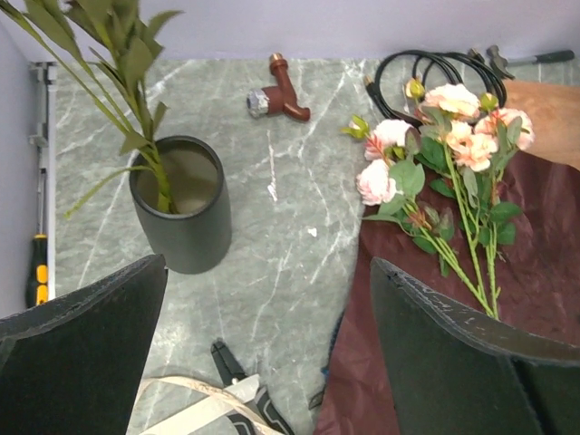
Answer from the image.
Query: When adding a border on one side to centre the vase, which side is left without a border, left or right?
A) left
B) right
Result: B)
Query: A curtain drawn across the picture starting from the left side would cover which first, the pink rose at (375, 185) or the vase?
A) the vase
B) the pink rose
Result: A)
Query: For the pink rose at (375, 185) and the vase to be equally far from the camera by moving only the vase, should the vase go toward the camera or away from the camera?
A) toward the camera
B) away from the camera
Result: B)
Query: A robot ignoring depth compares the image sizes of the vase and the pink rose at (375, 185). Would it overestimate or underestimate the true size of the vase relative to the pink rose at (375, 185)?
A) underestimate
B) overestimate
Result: B)
